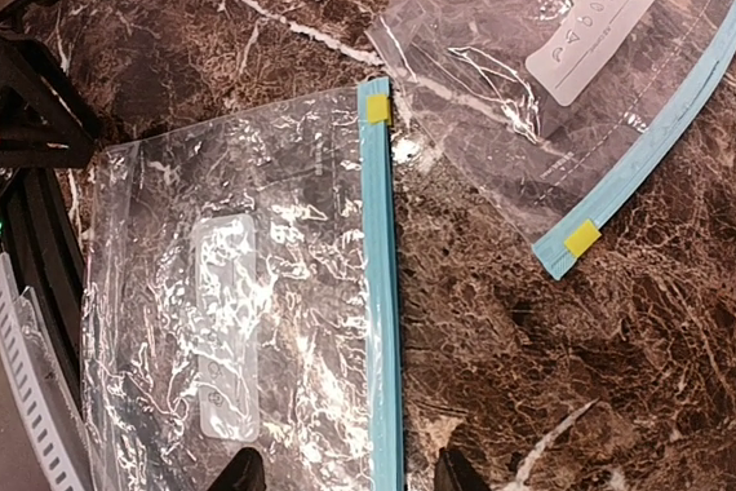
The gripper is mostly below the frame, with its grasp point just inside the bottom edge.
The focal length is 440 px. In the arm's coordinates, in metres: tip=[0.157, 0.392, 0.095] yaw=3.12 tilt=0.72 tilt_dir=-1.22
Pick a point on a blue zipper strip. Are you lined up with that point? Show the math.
Blue zipper strip: at (597, 208)
Going straight down, the gripper lands at: (413, 412)
Gap right in the image ~ 0.079 m
Gap up in the image ~ 0.077 m
Image right, in the arm's axes = (cos(yaw), sin(yaw)) = (cos(3.12), sin(3.12)) = (-1.000, 0.022)
Image up, in the arm's axes = (-sin(yaw), cos(yaw)) = (-0.022, -1.000)
Move = gap right * image right + gap up * image up = 0.079 * (-1.000, 0.022) + 0.077 * (-0.022, -1.000) = (-0.081, -0.075) m
Target = tip + move = (0.157, 0.392) + (-0.081, -0.075) = (0.076, 0.317) m
Length of the move = sqrt((-0.081)**2 + (-0.075)**2) = 0.110 m
Lined up (within 0.02 m)? 0.110 >= 0.02, so no
